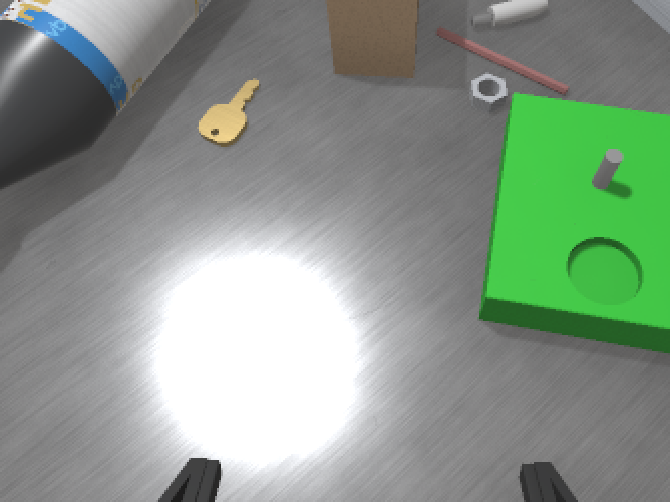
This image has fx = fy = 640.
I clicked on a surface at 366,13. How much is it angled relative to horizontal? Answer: 90°
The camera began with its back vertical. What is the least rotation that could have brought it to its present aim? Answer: 63°
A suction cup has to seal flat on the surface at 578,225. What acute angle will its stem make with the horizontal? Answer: 90°
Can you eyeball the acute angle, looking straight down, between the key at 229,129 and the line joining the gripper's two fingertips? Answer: 63°
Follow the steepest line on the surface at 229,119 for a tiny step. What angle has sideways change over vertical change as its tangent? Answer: 90°
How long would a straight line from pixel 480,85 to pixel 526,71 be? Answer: 1 inch
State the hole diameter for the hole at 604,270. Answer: 1 inch
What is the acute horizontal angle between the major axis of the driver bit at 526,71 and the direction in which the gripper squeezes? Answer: 33°
